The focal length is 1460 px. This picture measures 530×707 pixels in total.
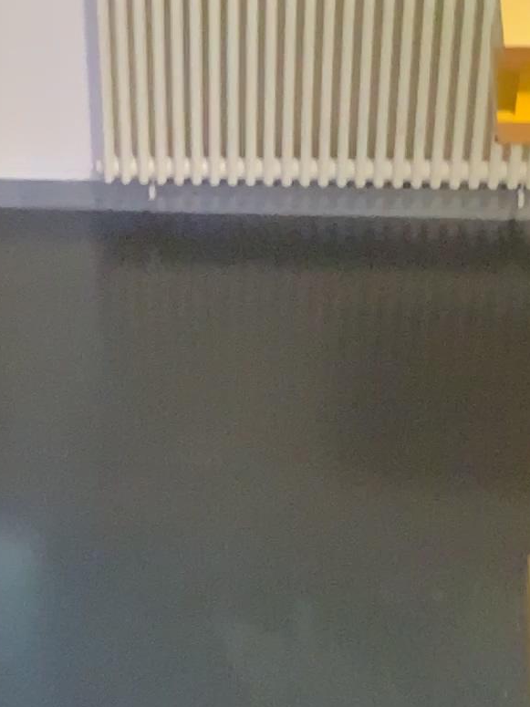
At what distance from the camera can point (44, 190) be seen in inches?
154

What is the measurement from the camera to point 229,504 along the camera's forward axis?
2583mm

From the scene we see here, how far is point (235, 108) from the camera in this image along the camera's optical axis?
3.69 m

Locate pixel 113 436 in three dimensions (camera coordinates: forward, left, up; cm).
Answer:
(281, 29, -16)

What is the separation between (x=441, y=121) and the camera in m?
3.69

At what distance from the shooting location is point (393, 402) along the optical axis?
295 cm

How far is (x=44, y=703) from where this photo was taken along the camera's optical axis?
6.87ft

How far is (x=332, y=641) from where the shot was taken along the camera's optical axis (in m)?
2.23

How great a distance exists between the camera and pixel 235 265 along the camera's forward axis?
11.9ft

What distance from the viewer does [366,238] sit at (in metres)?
3.74
